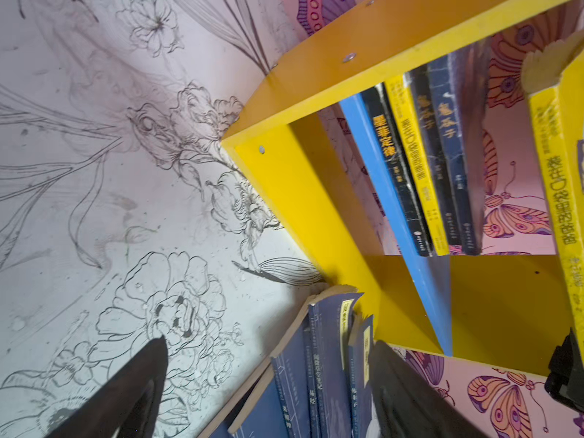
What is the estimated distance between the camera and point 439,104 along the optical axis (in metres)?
0.190

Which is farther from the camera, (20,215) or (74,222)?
(74,222)

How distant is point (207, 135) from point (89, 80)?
10.2cm

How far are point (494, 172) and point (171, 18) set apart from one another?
65.9 centimetres

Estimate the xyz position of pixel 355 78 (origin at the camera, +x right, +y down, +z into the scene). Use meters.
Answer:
(0.042, -0.090, 0.172)

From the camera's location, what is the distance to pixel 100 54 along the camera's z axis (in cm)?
16.9

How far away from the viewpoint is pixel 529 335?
44.6cm

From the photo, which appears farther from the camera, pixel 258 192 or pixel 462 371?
pixel 462 371

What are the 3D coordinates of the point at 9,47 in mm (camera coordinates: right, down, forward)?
(-171, -97, 128)

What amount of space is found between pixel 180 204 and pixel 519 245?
854 mm

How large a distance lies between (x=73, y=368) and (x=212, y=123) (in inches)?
8.64

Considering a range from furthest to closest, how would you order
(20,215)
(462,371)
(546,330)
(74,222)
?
(462,371) > (546,330) > (74,222) > (20,215)

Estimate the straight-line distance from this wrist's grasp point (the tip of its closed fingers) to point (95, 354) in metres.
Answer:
0.139

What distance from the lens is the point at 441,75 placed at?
0.574 feet

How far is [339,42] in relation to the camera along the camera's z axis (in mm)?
242

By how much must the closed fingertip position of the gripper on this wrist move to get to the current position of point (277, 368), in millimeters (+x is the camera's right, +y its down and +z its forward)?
(-5, 94, 159)

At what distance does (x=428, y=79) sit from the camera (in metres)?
0.180

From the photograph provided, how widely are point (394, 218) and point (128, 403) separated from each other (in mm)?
257

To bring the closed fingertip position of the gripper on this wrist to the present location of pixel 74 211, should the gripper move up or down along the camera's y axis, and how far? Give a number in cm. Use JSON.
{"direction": "up", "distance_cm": 5.4}

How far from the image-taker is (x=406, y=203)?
261 mm

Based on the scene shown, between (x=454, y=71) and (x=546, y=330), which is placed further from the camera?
(x=546, y=330)

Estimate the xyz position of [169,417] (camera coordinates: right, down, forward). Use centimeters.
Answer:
(-9.9, 14.9, 19.0)

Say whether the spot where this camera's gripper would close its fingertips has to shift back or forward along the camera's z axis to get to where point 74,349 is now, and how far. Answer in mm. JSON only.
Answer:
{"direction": "forward", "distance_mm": 50}

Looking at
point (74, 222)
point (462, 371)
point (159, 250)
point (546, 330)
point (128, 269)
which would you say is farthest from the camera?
point (462, 371)

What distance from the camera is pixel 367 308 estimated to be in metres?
0.524

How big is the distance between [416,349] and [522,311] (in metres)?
0.181

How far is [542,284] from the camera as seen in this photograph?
0.474 m
